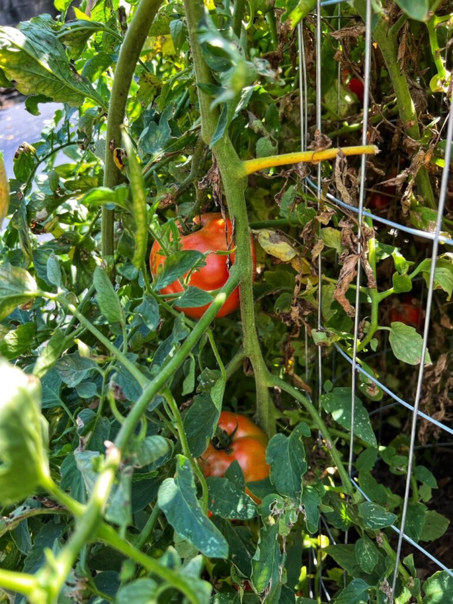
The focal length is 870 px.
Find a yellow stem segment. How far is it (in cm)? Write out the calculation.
Location: (304, 157)
Opposite edges: (242, 167), (377, 147)
Apparent span = √((377 - 242)² + (167 - 147)²) = 136 px
Physical span ≈ 9.9 cm
Distance = focal length × physical span / apparent span = 870 × 9.9 / 136 = 63.3 cm
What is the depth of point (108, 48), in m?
0.815
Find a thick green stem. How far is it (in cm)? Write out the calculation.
Location: (174, 363)
Opposite edges: (117, 445), (238, 273)
Apparent span = √((238 - 117)² + (445 - 273)²) = 210 px
Physical span ≈ 13.3 cm
Distance = focal length × physical span / apparent span = 870 × 13.3 / 210 = 55.1 cm
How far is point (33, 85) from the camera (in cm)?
70.9
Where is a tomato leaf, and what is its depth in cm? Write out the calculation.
Location: (190, 512)
Opposite edges: (177, 456), (214, 557)
Apparent span = √((214 - 177)² + (557 - 456)²) = 108 px
Physical span ≈ 6.7 cm
Distance = focal length × physical span / apparent span = 870 × 6.7 / 108 = 54.0 cm
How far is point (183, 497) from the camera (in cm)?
54.4
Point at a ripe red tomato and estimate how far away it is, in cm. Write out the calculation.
Location: (213, 261)
Opposite edges: (199, 318), (209, 214)
Apparent span = √((209 - 199)² + (318 - 214)²) = 104 px
Physical span ≈ 9.0 cm
Distance = focal length × physical span / apparent span = 870 × 9.0 / 104 = 75.3 cm
